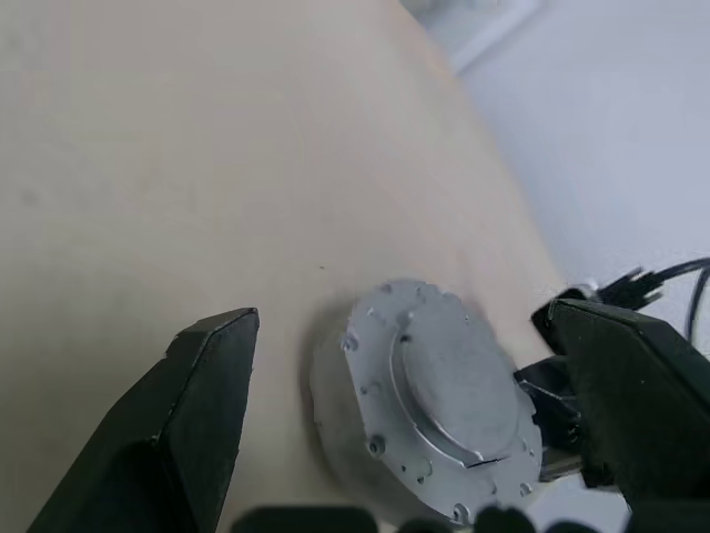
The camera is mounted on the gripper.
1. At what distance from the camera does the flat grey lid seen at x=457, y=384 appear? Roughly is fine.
16cm
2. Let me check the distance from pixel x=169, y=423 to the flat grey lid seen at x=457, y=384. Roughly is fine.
12cm
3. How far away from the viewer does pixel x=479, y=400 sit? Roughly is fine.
17cm
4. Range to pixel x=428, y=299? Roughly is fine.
19cm
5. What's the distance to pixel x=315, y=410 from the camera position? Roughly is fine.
16cm
